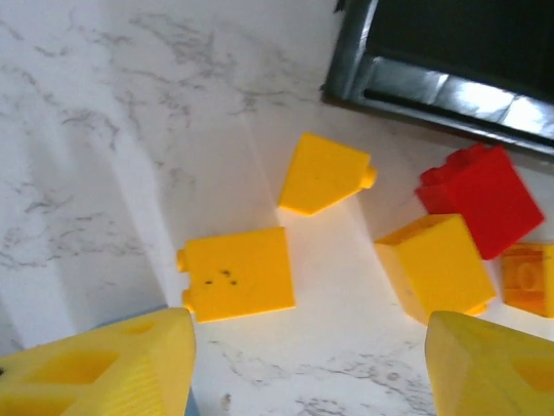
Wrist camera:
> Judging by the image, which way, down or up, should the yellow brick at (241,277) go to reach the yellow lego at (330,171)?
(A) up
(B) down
(A)
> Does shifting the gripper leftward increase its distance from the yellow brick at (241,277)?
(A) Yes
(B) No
(B)
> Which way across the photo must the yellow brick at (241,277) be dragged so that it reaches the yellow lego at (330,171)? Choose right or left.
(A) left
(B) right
(B)
